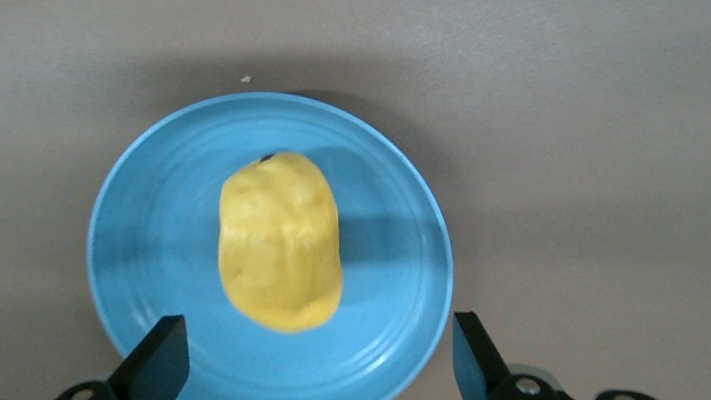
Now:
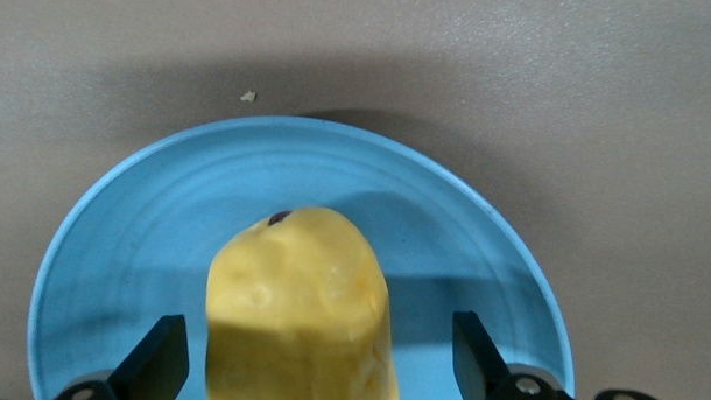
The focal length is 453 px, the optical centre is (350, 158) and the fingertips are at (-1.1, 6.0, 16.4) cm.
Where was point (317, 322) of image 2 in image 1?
[290, 218]
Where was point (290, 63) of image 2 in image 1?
[275, 57]
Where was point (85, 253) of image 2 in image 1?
[127, 188]
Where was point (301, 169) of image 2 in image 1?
[281, 130]
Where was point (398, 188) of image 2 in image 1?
[346, 144]
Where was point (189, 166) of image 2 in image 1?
[202, 126]
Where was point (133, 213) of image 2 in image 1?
[162, 159]
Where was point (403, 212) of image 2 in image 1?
[350, 160]
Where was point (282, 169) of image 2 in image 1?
[268, 129]
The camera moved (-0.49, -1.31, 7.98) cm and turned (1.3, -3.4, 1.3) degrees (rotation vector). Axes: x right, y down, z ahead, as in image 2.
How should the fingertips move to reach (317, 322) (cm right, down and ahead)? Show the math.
Same point in image 1: (290, 218)
Lens distortion: small
Corrected for the turn = (290, 218) rotated by (-1.3, 3.4, -1.3) degrees = (319, 229)
Disparity in y = 229 - 322 = -93 px
Pixels from centre = 229 - 158 = 71 px
Depth = (focal length · move down - pixels from centre · move ahead) / disparity = (453 · (-1.31) - 71 · 7.98) / (-93) = (-593.43 - 566.58) / (-93) = -1160.01 / (-93) = 12.5 cm
Right of the camera = (x - centre x) · depth / focal length = (317 - 350) · 12.5 / 453 = -0.9 cm
Down from the camera = (y - centre y) · depth / focal length = (322 - 158) · 12.5 / 453 = 4.5 cm
Offset = (right, down, depth) - fingertips = (-0.9, 4.5, 12.5) - (-1.1, 6.0, 16.4) = (0.2, -1.5, -3.9) cm
Would the fingertips close on that exact spot? no
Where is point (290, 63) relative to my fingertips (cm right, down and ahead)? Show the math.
Same point in image 1: (275, 57)
Lens distortion: small, but the point shifts too little to triangulate reliably
Estimated depth ≈ 16.3 cm
Right of the camera = (x - centre x) · depth / focal length = (290 - 350) · 16.3 / 453 = -2.2 cm
Down from the camera = (y - centre y) · depth / focal length = (63 - 158) · 16.3 / 453 = -3.4 cm
Offset = (right, down, depth) - fingertips = (-2.2, -3.4, 16.3) - (-1.1, 6.0, 16.4) = (-1.1, -9.4, -0.1) cm
Would the fingertips close on that exact spot? no
